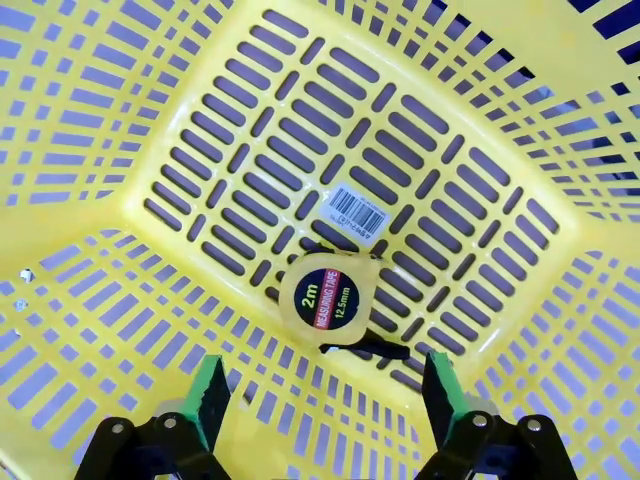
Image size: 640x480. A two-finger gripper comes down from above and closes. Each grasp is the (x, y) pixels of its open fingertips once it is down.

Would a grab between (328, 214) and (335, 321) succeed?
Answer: No

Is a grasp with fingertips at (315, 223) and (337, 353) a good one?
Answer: No

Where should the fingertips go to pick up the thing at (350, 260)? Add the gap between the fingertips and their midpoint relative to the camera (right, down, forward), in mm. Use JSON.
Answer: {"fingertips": [[276, 266], [381, 305]], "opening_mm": 72, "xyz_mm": [6, 23, 232]}

